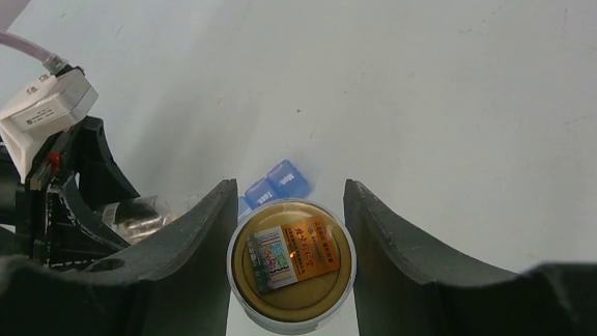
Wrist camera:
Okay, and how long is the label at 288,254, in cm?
2.6 cm.

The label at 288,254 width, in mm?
18 mm.

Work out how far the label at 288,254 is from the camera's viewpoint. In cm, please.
12.5 cm.

